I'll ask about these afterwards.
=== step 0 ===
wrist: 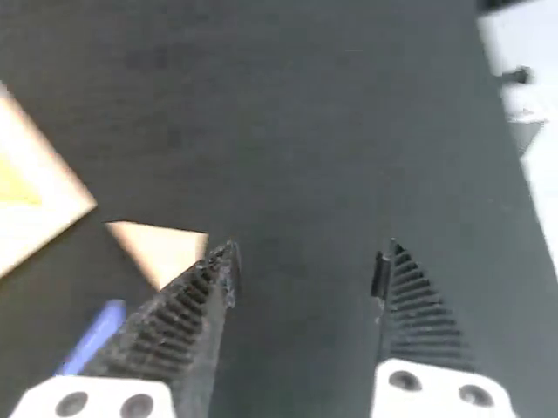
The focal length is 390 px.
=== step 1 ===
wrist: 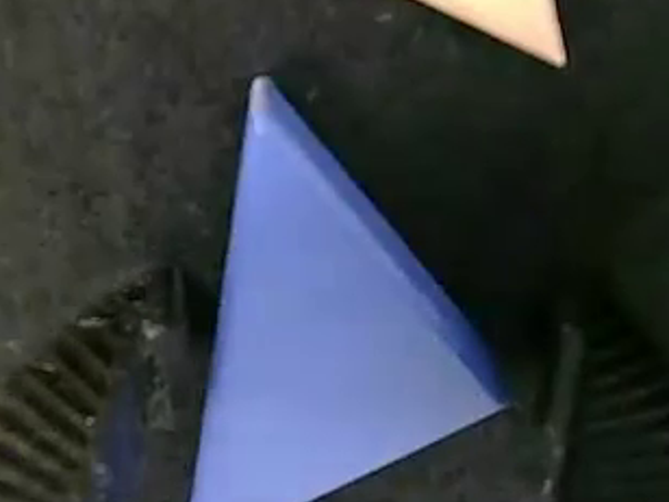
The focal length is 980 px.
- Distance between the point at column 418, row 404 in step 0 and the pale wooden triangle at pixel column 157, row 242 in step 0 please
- Approximately 4.7 inches.
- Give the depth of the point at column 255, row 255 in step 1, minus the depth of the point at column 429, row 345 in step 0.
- 0.8 inches.
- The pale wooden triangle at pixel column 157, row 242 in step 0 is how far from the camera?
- Approximately 6.4 inches.
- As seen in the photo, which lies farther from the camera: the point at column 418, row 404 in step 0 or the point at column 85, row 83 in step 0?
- The point at column 85, row 83 in step 0.
